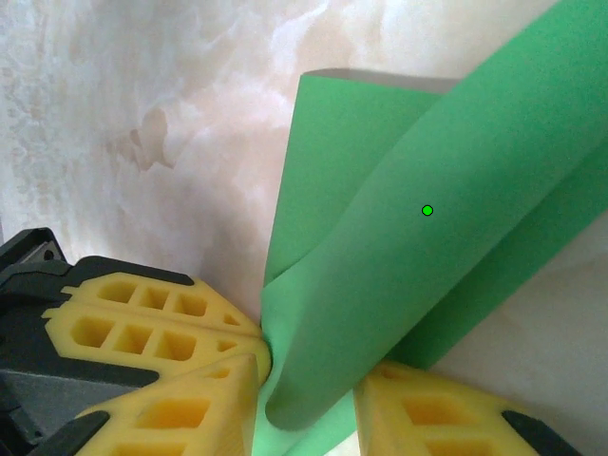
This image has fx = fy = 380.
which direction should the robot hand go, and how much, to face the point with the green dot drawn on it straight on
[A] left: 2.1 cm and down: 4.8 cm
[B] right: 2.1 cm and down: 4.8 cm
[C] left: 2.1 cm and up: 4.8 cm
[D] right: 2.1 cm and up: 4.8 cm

D

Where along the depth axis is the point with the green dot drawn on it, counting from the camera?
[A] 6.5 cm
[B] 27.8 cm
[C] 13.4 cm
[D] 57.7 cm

A

